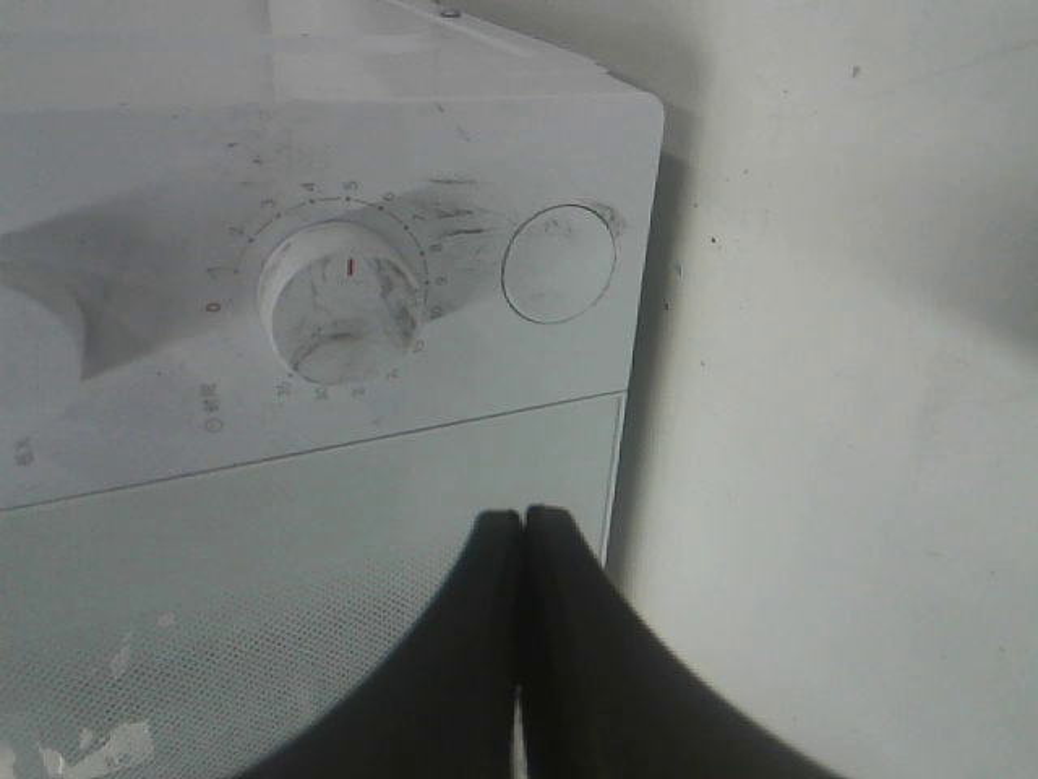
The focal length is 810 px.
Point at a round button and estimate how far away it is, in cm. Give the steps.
Pixel: (560, 258)
Edge pixels: (547, 324), (571, 205)
Span in pixels = √((571 − 547)² + (324 − 205)²) = 121 px
Actual span ≈ 3.5 cm
Depth = focal length × actual span / span in pixels = 810 × 3.5 / 121 = 23.4 cm
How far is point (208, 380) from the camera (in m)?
0.201
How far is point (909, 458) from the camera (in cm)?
18.3
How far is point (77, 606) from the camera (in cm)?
21.5
